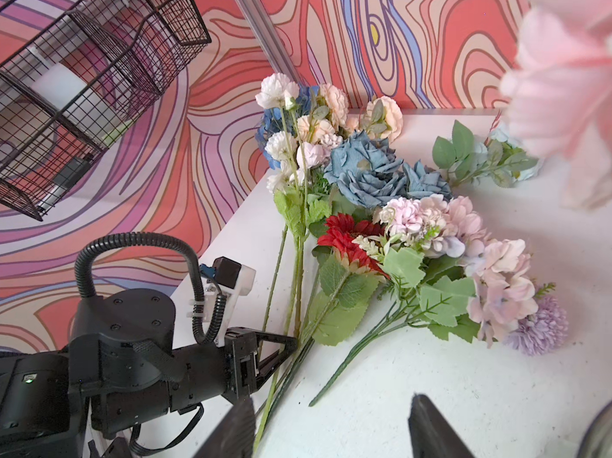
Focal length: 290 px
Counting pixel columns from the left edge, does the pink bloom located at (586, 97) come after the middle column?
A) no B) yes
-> B
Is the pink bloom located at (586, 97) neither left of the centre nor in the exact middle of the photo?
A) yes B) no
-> A
